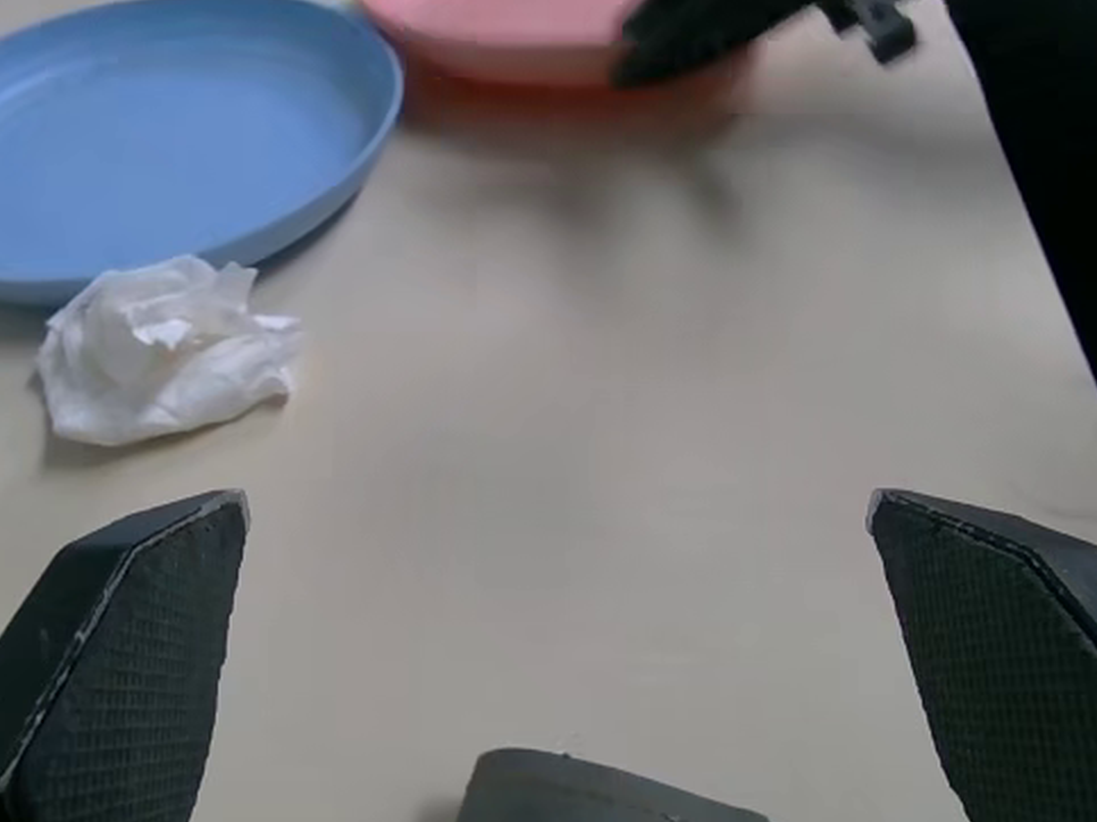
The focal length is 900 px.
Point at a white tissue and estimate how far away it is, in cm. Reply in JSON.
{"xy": [155, 350], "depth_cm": 24.0}
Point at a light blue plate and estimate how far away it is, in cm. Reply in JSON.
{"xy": [121, 135], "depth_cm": 35.5}
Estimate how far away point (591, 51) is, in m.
0.324
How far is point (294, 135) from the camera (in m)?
0.344
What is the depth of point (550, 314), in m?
0.276
